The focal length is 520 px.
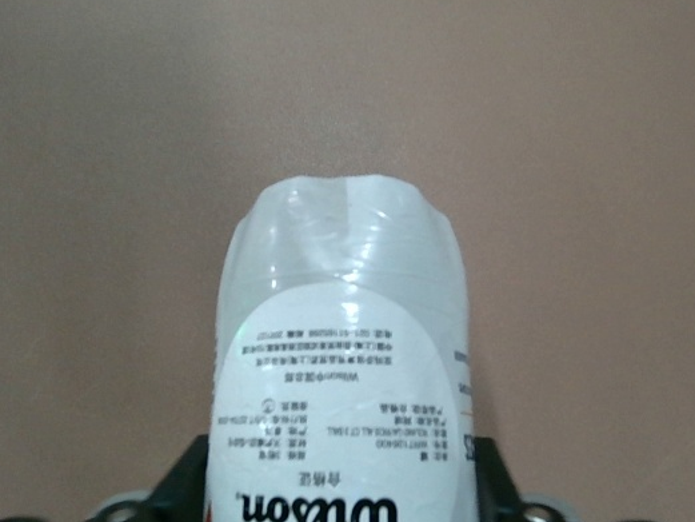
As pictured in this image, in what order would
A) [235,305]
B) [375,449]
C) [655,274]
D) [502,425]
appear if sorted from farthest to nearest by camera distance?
[655,274], [502,425], [235,305], [375,449]

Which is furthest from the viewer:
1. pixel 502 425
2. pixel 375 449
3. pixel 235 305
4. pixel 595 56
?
pixel 595 56

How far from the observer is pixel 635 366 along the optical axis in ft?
0.617

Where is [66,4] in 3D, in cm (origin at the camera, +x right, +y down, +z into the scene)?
(-13.0, -11.8, 24.9)

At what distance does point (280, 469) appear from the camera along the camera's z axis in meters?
0.106

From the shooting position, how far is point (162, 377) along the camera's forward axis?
0.188m

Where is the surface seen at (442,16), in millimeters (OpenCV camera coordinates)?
(46, -117, 248)

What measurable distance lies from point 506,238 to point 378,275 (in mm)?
102

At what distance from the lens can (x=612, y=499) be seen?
17.2 cm

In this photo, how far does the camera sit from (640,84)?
0.768ft

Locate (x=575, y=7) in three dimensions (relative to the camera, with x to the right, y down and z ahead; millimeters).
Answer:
(112, -125, 250)

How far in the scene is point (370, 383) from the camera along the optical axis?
111mm

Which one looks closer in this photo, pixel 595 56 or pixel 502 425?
pixel 502 425

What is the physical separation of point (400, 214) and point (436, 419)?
52 mm

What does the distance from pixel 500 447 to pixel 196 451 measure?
10.3 centimetres

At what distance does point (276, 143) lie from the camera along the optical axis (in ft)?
0.730

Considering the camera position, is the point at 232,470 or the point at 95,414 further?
the point at 95,414

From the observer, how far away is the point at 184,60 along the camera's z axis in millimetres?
238

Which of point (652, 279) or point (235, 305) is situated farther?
point (652, 279)

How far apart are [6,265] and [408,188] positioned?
0.161 meters

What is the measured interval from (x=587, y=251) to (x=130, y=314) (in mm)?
180

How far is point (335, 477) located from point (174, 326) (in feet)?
0.370

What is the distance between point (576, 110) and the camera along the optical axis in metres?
0.229
